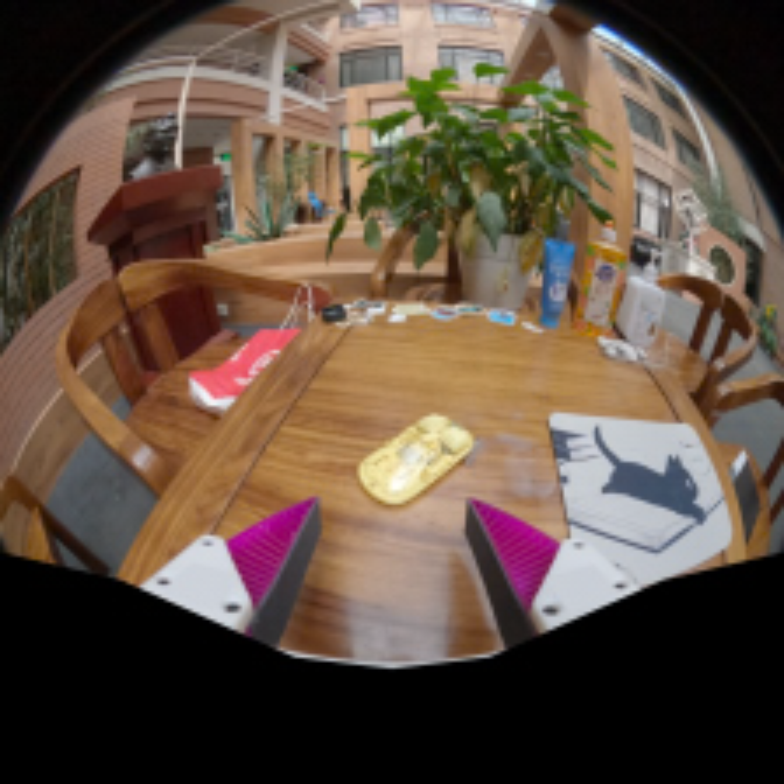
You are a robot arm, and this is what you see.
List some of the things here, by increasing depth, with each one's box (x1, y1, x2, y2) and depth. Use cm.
1. white bottle: [616, 262, 665, 346]; 40.6 cm
2. orange liquid bottle: [574, 220, 626, 336]; 40.9 cm
3. blue bottle: [539, 238, 574, 329]; 42.5 cm
4. red and white bag: [189, 329, 301, 413]; 54.3 cm
5. green potted plant: [350, 70, 616, 308]; 78.0 cm
6. wooden chair: [371, 228, 462, 301]; 97.1 cm

